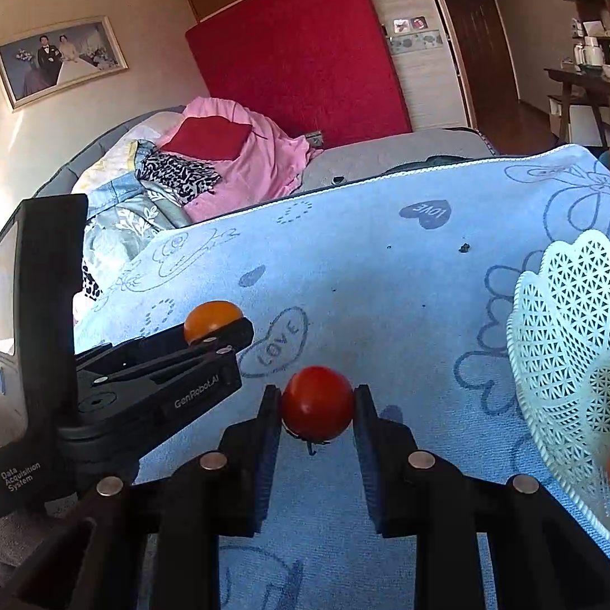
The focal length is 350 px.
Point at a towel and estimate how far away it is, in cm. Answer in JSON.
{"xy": [374, 291], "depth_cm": 30.2}
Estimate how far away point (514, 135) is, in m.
2.633
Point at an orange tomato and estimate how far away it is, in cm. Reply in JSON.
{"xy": [213, 317], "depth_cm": 21.5}
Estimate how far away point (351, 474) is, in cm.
18.5
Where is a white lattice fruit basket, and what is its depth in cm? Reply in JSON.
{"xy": [592, 278], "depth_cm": 17.4}
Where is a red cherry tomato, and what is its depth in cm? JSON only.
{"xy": [318, 409], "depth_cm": 11.2}
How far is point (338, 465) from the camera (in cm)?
19.2
